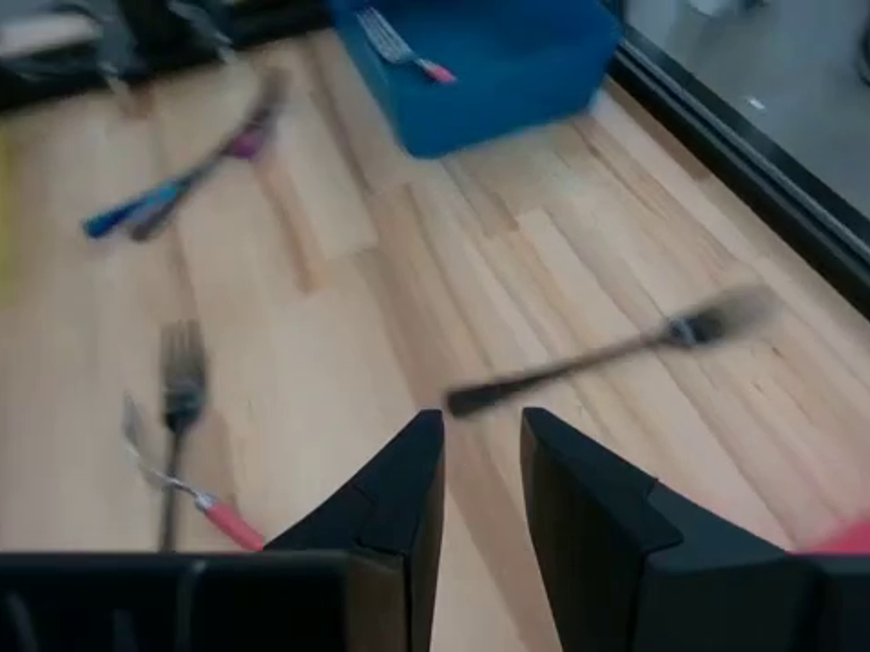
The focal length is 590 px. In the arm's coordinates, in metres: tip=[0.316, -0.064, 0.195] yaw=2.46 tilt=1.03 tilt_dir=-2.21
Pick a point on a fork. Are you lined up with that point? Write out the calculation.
Fork: at (180, 352)
Where the gripper would land if it went straight down: (488, 642)
Offset right in the picture ≈ -0.187 m
Offset up in the picture ≈ 0.166 m
Picture right, in the arm's axes = (cos(yaw), sin(yaw)) = (cos(2.46), sin(2.46)) = (-0.777, 0.630)
Picture up, in the arm's axes = (-sin(yaw), cos(yaw)) = (-0.630, -0.777)
Move = offset right × picture right + offset up × picture up = -0.187 × (-0.777, 0.630) + 0.166 × (-0.630, -0.777) = (0.041, -0.247) m
Goal = tip + move = (0.316, -0.064) + (0.041, -0.247) = (0.357, -0.311) m
Distance to move = √(0.041² + (-0.247)²) = 0.250 m
Lined up (within 0.02 m)? 0.250 ≥ 0.02, so no
